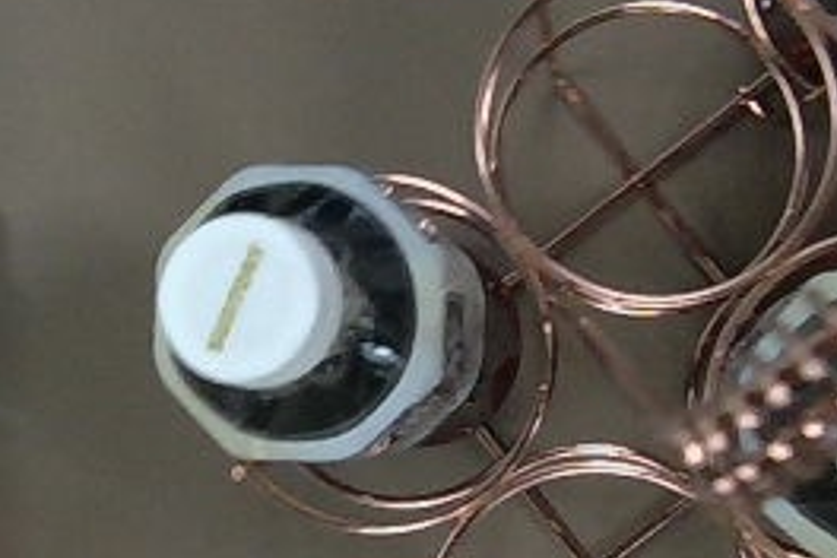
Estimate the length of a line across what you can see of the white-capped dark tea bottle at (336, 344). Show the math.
Physical size ≈ 6.4 cm
Edge pixels: (336, 169), (336, 461)
Size in pixels = 461 - 169 = 292 px
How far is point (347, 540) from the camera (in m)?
0.461
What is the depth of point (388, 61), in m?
0.465
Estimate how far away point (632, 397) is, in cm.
45.3
